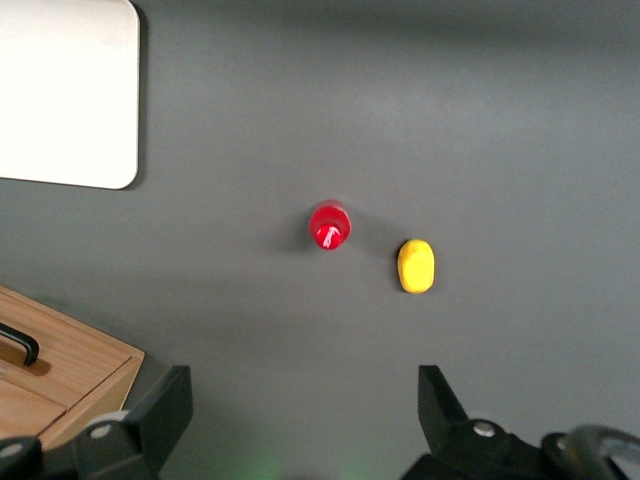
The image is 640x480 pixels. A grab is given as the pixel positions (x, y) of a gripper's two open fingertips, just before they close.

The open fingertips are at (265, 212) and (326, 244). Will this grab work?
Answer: No

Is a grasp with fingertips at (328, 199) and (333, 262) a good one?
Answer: Yes

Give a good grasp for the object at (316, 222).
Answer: [[306, 242], [351, 215]]

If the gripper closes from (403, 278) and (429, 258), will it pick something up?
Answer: No

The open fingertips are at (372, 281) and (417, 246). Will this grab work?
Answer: No

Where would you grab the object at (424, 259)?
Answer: [[390, 264], [436, 263]]

